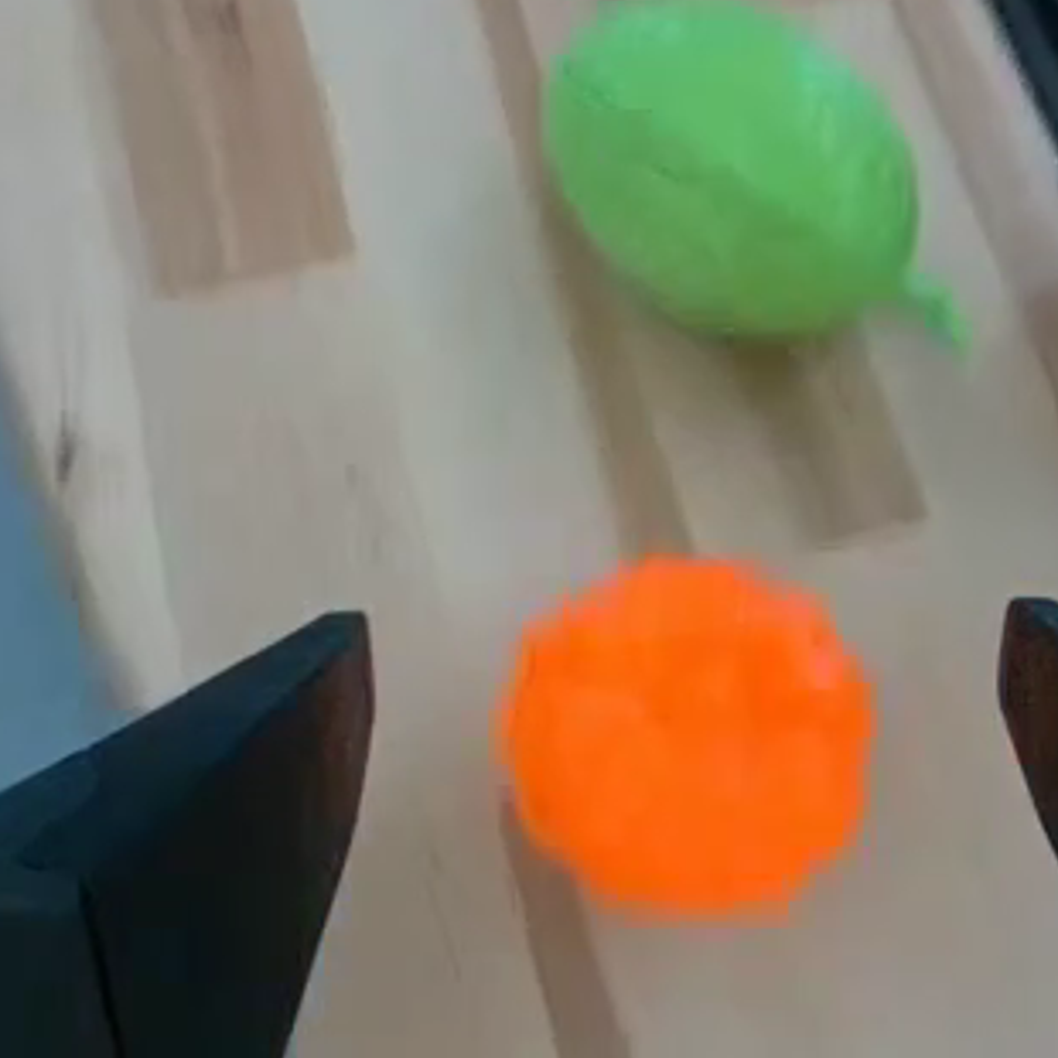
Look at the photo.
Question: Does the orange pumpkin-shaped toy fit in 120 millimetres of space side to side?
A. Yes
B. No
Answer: A

